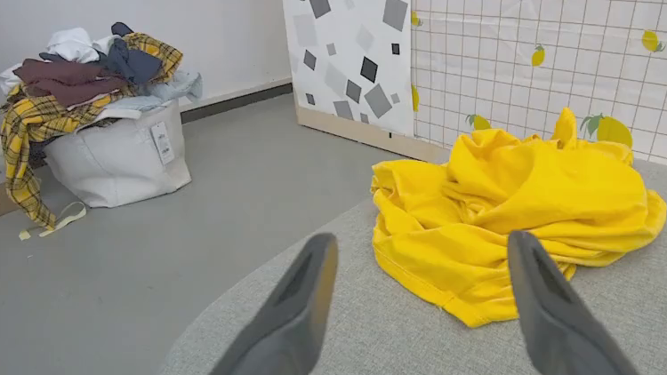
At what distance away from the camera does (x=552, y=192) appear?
0.952 feet

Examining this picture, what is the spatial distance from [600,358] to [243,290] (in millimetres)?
335

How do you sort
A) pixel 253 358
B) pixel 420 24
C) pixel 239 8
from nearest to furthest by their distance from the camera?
pixel 253 358 < pixel 420 24 < pixel 239 8

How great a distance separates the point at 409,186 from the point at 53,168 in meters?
1.249

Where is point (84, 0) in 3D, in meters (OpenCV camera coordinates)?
(-0.791, -0.601, 1.552)

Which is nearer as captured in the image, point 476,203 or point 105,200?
point 476,203

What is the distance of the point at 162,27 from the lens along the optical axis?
5.656ft

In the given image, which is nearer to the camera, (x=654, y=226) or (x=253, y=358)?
(x=253, y=358)

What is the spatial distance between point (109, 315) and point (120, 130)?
1.697 feet

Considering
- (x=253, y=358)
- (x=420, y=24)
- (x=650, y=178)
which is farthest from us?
(x=420, y=24)

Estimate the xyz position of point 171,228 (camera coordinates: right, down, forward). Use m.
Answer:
(-0.421, 0.110, 1.217)

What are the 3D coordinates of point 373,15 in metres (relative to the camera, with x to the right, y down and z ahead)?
(0.116, -0.494, 1.274)

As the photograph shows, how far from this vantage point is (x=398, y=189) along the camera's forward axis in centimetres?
39.7

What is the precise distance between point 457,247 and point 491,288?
0.127 feet

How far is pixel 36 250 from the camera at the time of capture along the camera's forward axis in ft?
3.961

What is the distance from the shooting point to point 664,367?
21.2cm

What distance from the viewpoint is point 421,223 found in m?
0.362

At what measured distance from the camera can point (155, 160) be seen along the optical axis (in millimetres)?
1306

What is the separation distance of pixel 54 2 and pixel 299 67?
0.763m

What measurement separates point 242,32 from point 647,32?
1.535 m

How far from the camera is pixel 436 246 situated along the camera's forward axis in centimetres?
31.3

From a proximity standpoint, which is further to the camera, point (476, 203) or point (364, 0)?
point (364, 0)

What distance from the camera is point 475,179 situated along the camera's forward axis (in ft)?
1.101
